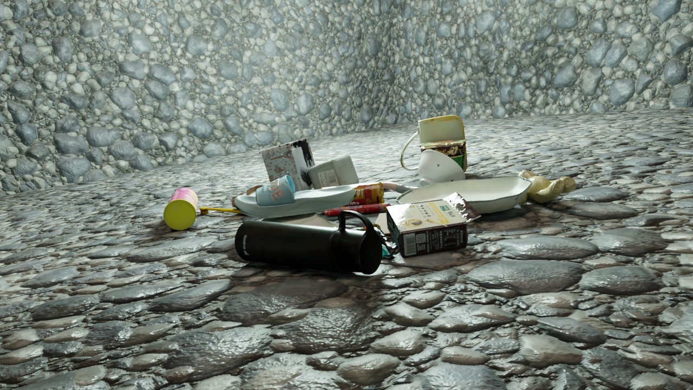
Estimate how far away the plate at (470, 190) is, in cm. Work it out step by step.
Edge pixels: (397, 202), (528, 191)
True size parallel to the image plane ≈ 25.7 cm
Apparent size = √((528 - 397)² + (202 - 191)²) = 131 px
Focal length ≈ 500 px
Distance = focal length · true size / apparent size = 500 · 25.7 / 131 = 98.1 cm
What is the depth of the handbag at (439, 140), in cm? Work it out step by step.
Edge pixels: (400, 153), (467, 153)
True size parallel to the image plane ≈ 18.1 cm
Apparent size = 467 - 400 = 67 px
Distance = focal length · true size / apparent size = 500 · 18.1 / 67 = 135.1 cm
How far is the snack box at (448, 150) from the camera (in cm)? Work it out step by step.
Edge pixels: (420, 151), (466, 151)
True size parallel to the image plane ≈ 11.6 cm
Apparent size = 466 - 420 = 46 px
Distance = focal length · true size / apparent size = 500 · 11.6 / 46 = 126.1 cm
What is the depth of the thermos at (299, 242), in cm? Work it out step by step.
Edge pixels: (235, 235), (382, 243)
True size parallel to the image plane ≈ 22.4 cm
Apparent size = √((382 - 235)² + (243 - 235)²) = 147 px
Distance = focal length · true size / apparent size = 500 · 22.4 / 147 = 76.2 cm
